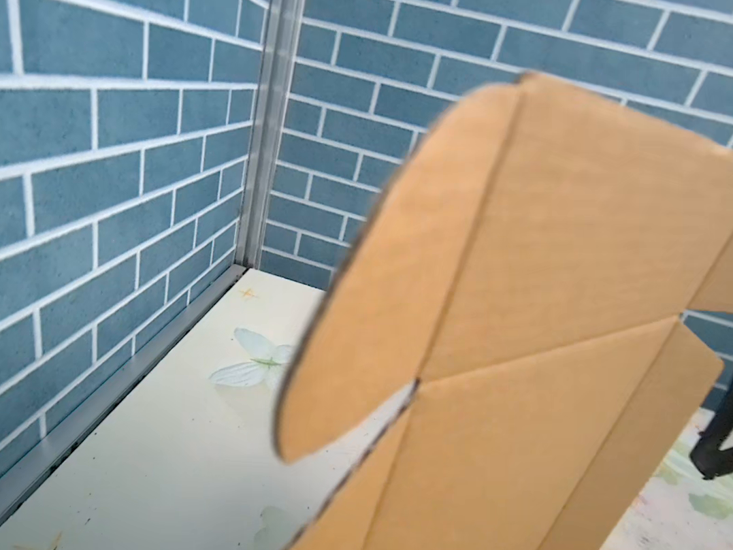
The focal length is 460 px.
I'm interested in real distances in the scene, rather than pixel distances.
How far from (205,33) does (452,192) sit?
0.432m

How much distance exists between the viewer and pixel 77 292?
298 mm

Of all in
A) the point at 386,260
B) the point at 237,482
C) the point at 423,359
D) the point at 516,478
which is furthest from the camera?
the point at 237,482

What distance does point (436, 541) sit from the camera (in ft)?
0.418

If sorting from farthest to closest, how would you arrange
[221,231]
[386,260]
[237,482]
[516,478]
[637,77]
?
1. [637,77]
2. [221,231]
3. [237,482]
4. [516,478]
5. [386,260]

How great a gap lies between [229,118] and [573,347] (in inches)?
18.93

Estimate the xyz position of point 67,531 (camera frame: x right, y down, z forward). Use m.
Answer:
(-0.176, 0.141, 0.233)

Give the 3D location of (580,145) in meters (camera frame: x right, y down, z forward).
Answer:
(0.036, -0.020, 0.089)

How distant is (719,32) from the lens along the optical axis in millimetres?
588

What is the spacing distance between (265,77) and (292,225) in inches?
7.37

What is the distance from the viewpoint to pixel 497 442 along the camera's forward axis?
120 mm

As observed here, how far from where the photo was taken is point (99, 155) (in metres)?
0.296

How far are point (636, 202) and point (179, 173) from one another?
0.394 m

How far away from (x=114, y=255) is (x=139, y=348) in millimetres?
105

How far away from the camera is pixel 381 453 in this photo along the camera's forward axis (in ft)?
0.286

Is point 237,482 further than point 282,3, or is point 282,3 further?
point 282,3

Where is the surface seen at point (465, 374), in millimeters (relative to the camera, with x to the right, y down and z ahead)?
(19, 20, 96)

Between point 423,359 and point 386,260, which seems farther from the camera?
point 423,359

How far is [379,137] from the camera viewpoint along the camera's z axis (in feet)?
2.098

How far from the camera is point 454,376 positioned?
94 millimetres

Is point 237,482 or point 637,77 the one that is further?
point 637,77

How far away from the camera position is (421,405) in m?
0.090

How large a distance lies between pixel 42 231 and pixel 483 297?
0.275 m
